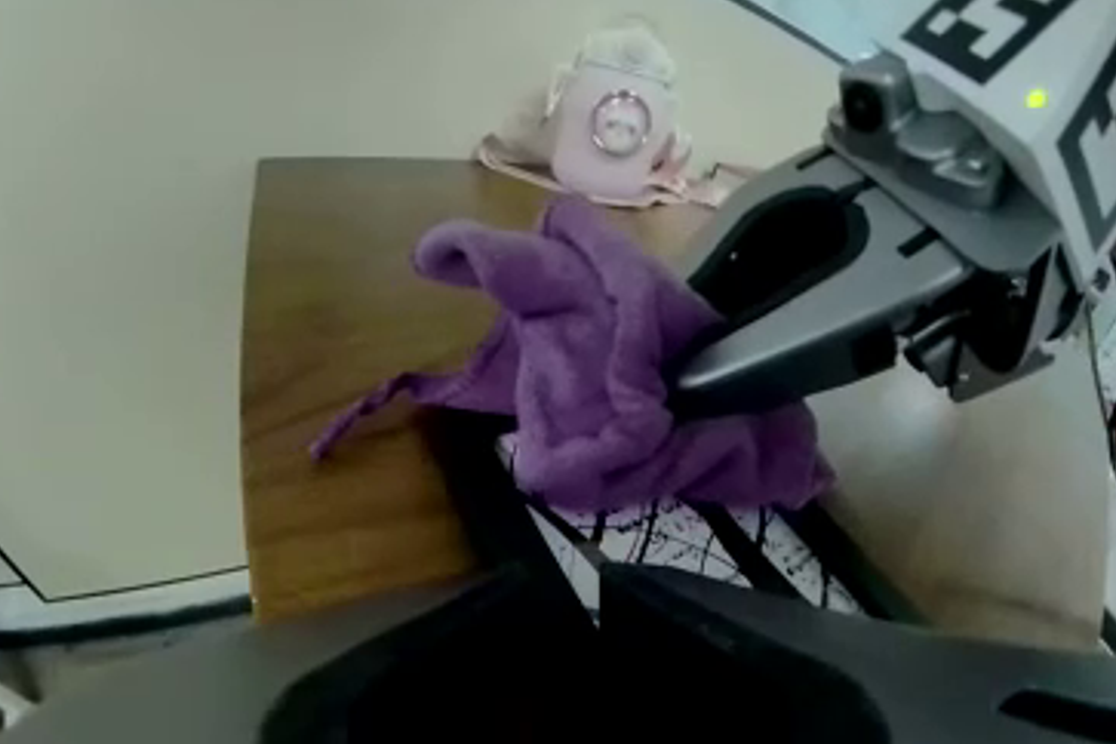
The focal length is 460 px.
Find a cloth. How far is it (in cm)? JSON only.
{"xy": [588, 333], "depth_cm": 14.1}
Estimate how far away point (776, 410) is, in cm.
15.3
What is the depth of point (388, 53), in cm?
37.6
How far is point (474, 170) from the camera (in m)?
0.448
